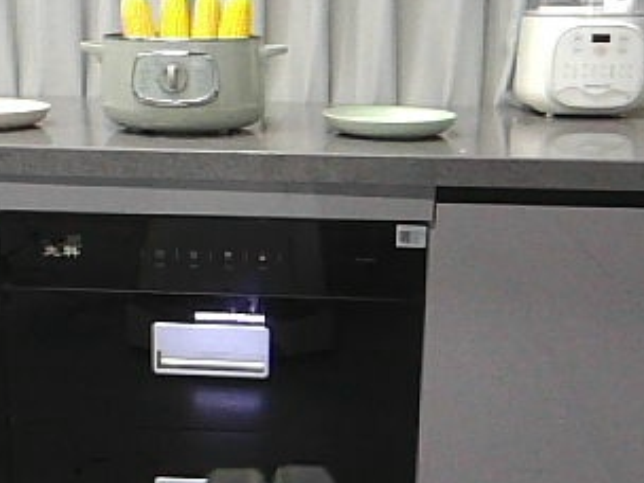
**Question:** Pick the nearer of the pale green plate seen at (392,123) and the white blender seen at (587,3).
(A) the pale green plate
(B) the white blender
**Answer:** A

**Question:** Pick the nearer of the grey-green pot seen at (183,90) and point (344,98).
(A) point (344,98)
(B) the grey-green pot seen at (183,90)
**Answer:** B

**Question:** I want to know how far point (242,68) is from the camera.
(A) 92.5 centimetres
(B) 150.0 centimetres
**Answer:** B

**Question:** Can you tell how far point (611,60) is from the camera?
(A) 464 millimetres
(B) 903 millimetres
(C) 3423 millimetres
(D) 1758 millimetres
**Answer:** D

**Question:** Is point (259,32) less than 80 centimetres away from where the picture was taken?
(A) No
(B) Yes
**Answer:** A

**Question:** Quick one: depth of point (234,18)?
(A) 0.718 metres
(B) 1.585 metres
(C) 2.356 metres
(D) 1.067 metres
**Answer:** B

